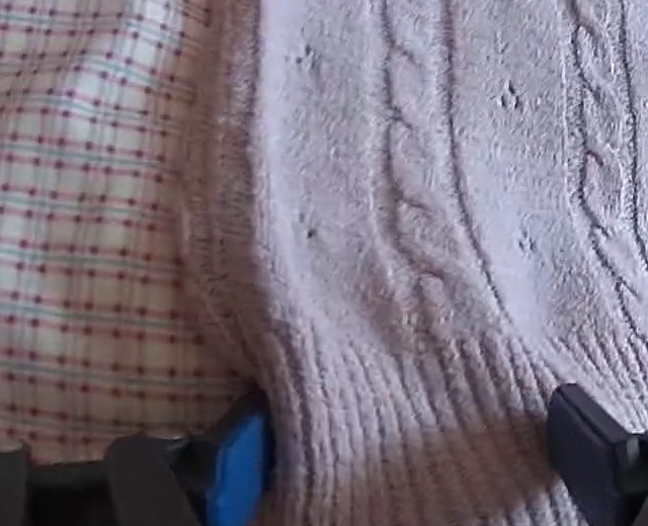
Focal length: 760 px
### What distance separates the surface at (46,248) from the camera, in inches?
It's about 6.5 inches away.

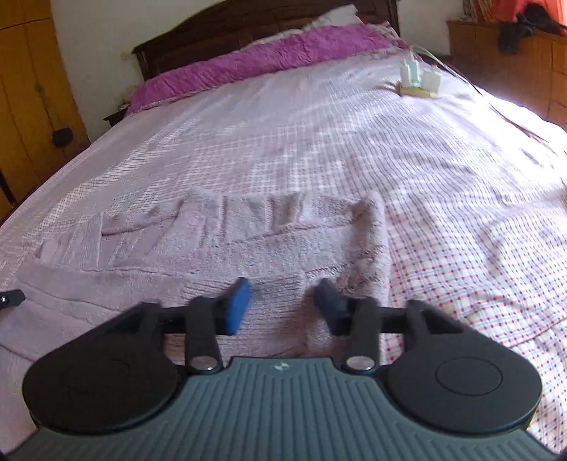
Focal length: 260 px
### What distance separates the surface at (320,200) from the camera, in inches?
It's about 9.1 inches away.

